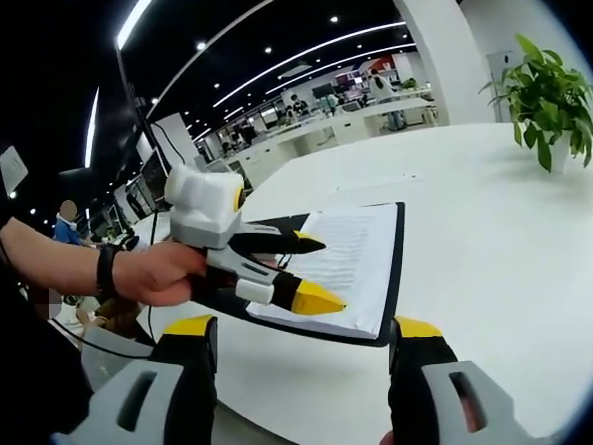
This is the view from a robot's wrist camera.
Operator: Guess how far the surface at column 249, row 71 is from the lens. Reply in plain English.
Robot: Along the camera's viewing axis, the surface at column 249, row 71 is 415.1 centimetres out.
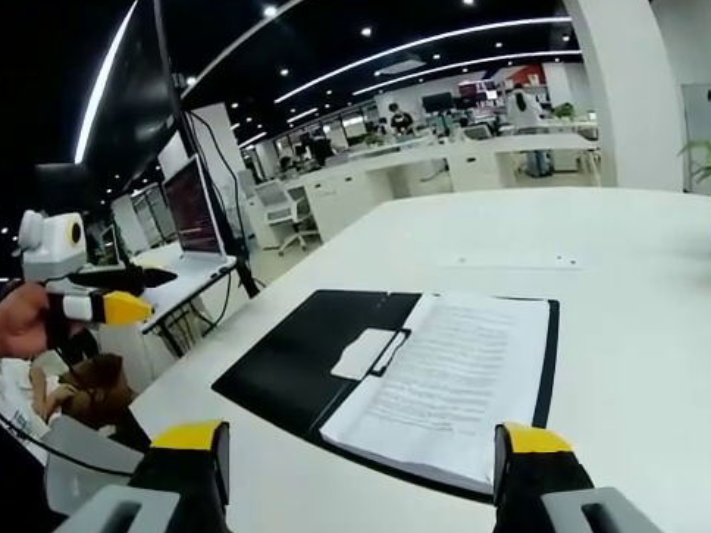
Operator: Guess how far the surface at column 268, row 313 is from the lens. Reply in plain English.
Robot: Along the camera's viewing axis, the surface at column 268, row 313 is 65.8 centimetres out.
